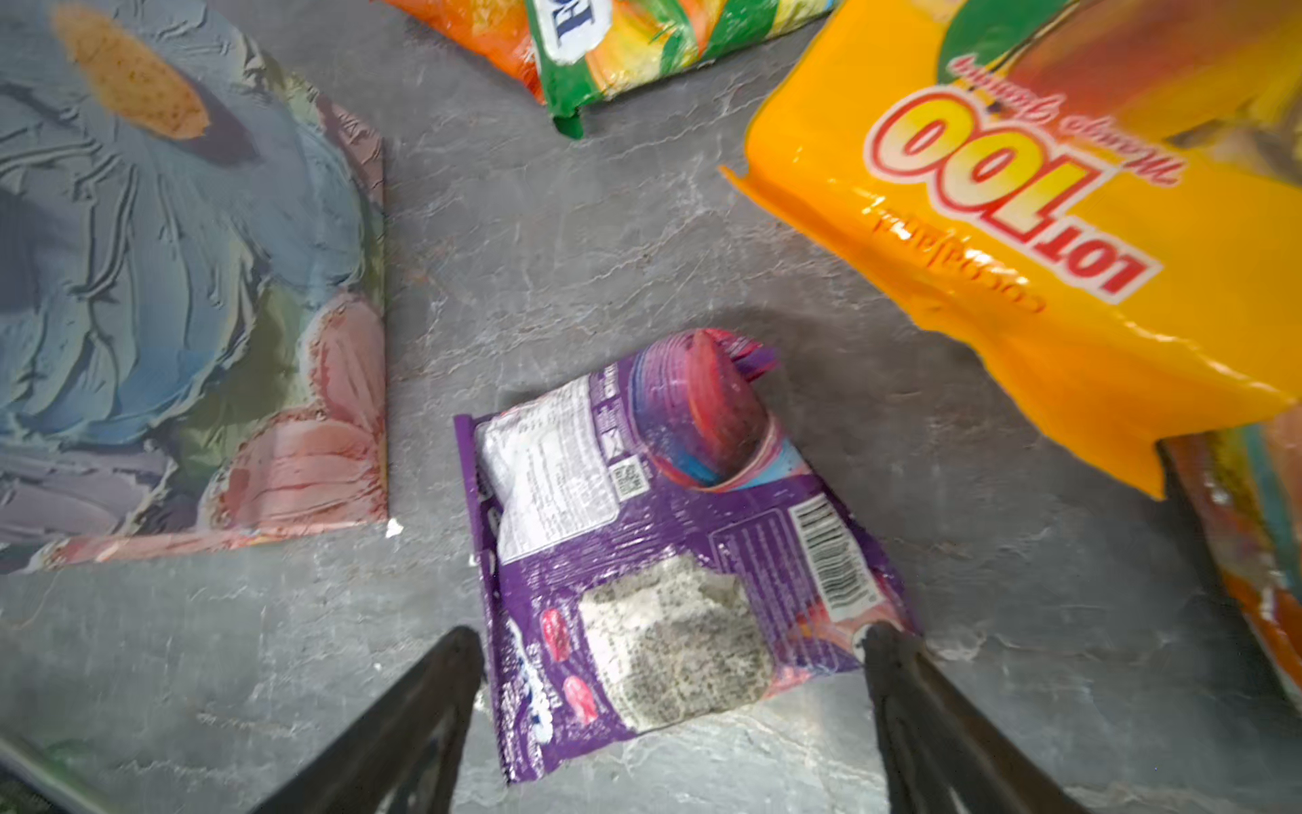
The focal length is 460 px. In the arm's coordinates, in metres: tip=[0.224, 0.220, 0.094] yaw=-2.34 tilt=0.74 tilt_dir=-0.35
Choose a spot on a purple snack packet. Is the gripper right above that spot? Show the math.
Purple snack packet: pixel (684, 580)
Spot straight below the gripper: (723, 596)
Offset right in the picture: about -0.013 m
Offset up in the picture: about 0.003 m
Picture right, in the arm's axes = (cos(yaw), sin(yaw)) = (cos(-2.34), sin(-2.34)) = (-0.696, -0.718)
Picture up, in the arm's axes = (-sin(yaw), cos(yaw)) = (0.718, -0.696)
Move = offset right * picture right + offset up * picture up = -0.013 * (-0.696, -0.718) + 0.003 * (0.718, -0.696) = (0.011, 0.007) m
New position = tip + move = (0.224, 0.220) + (0.011, 0.007) = (0.235, 0.227) m
Distance to move = sqrt(0.011^2 + 0.007^2) = 0.013 m
Lined up (within 0.02 m)? 0.013 < 0.02, so yes
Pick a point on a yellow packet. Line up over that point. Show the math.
Yellow packet: pixel (1041, 159)
Spot straight below the gripper: (723, 596)
Offset right in the picture: about 0.087 m
Offset up in the picture: about 0.103 m
Picture right, in the arm's axes = (cos(yaw), sin(yaw)) = (cos(-2.34), sin(-2.34)) = (-0.696, -0.718)
Picture up, in the arm's axes = (-sin(yaw), cos(yaw)) = (0.718, -0.696)
Move = offset right * picture right + offset up * picture up = 0.087 * (-0.696, -0.718) + 0.103 * (0.718, -0.696) = (0.013, -0.134) m
New position = tip + move = (0.224, 0.220) + (0.013, -0.134) = (0.237, 0.086) m
Distance to move = sqrt(0.013^2 + (-0.134)^2) = 0.135 m
Lined up to begin with (within 0.02 m)? 0.135 >= 0.02, so no
